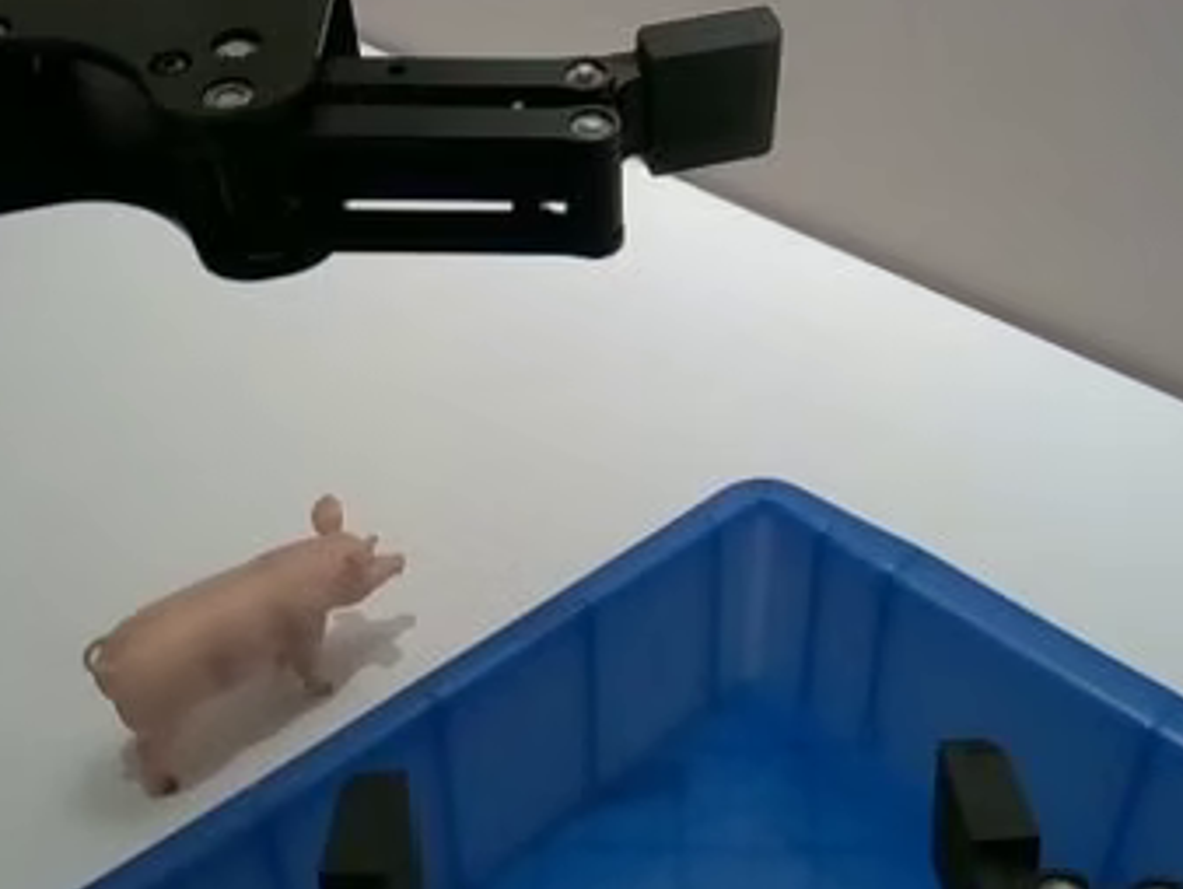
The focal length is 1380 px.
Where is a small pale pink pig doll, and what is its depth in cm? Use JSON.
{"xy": [246, 621], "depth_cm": 37.4}
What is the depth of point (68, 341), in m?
0.575
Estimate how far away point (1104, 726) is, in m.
0.316
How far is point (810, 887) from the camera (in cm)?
35.1
